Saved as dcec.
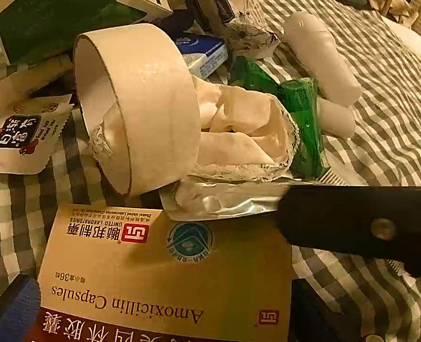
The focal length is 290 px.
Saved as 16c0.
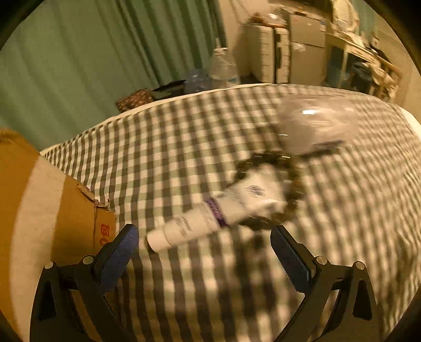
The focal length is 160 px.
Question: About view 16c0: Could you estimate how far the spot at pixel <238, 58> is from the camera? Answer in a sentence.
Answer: From the lens, the spot at pixel <238, 58> is about 50.6 inches away.

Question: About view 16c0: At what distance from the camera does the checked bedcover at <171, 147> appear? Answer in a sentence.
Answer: The camera depth at the checked bedcover at <171, 147> is 6.3 inches.

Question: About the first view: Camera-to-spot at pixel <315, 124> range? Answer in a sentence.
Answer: The distance between the camera and the spot at pixel <315, 124> comes out to 6.7 inches.

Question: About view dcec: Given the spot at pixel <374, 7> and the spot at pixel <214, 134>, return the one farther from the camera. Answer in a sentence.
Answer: Comparing how far the spot at pixel <374, 7> and the spot at pixel <214, 134> are from the camera, the farther is the spot at pixel <374, 7>.

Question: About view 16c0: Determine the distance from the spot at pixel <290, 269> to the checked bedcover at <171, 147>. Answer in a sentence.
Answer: A string stretched from the spot at pixel <290, 269> to the checked bedcover at <171, 147> would measure 5.8 inches.

